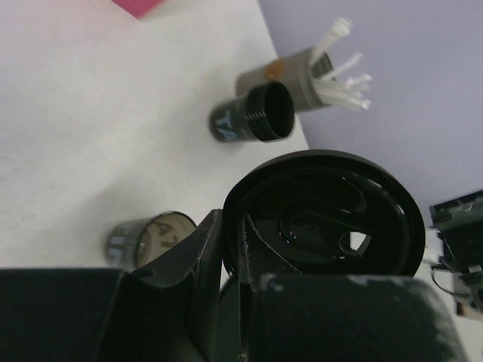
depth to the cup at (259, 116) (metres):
0.422
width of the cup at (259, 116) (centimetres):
7.4
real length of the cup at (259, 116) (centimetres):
13.5
